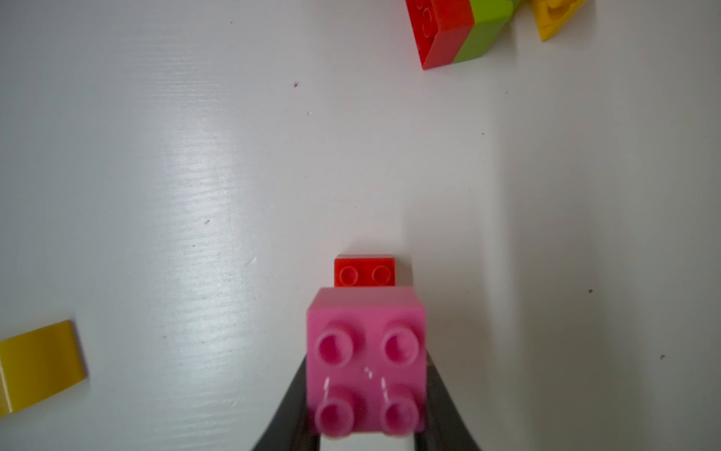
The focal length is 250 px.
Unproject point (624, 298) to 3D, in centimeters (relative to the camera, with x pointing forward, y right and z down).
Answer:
(15.7, 16.2, 4.4)

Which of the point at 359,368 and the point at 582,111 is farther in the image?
the point at 582,111

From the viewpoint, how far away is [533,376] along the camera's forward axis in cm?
15.1

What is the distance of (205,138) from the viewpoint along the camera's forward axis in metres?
0.141

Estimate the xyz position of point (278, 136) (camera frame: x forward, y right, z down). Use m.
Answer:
(0.143, -0.048, -0.045)

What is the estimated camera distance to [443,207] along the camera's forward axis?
0.150 meters

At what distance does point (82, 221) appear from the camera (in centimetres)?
13.5

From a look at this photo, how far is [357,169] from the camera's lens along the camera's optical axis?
0.146 m

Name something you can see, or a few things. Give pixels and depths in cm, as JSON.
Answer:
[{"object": "pink brick", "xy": [364, 359], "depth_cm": 7.4}]

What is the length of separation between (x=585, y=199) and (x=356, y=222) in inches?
5.60

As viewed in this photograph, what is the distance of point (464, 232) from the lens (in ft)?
0.493

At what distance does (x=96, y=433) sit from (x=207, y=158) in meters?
0.148

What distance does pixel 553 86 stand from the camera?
0.514ft

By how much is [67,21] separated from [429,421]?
0.794ft

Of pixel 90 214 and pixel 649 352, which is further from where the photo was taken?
pixel 649 352

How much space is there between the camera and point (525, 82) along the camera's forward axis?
0.155 metres

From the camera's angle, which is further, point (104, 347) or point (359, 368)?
point (104, 347)

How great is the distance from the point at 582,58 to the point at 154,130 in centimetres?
25.9
